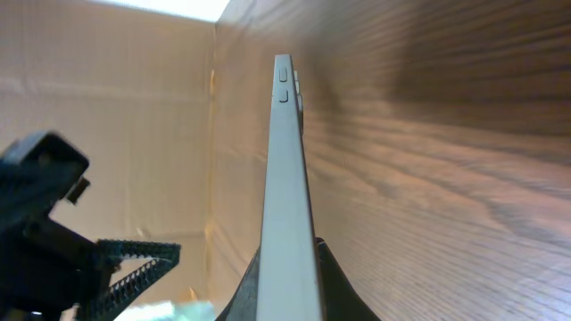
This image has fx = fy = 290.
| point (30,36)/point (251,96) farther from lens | point (30,36) |
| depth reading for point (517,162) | 0.133 m |
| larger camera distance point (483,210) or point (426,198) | point (426,198) |
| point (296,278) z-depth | 0.062 m |
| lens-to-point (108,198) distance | 0.723 m |
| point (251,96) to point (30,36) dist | 0.530 m |
